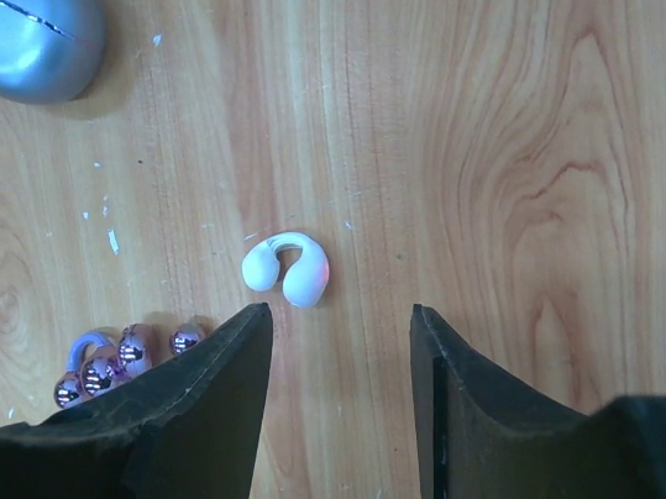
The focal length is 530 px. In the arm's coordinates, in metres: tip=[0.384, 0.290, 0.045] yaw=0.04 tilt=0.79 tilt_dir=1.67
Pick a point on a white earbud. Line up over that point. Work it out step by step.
White earbud: pixel (286, 268)
Going straight down, the gripper lands at: (344, 303)
Gap right in the picture ≈ -0.020 m
Gap up in the picture ≈ 0.012 m
Picture right, in the arm's axes = (cos(yaw), sin(yaw)) = (cos(0.04), sin(0.04)) = (0.999, 0.040)
Picture up, in the arm's axes = (-sin(yaw), cos(yaw)) = (-0.040, 0.999)
Move = gap right · picture right + gap up · picture up = -0.020 · (0.999, 0.040) + 0.012 · (-0.040, 0.999) = (-0.020, 0.011) m
New position = tip + move = (0.384, 0.290) + (-0.020, 0.011) = (0.364, 0.301) m
Length of the move = √((-0.020)² + 0.011²) = 0.023 m
Lined up before moving (within 0.02 m)? 0.023 ≥ 0.02, so no
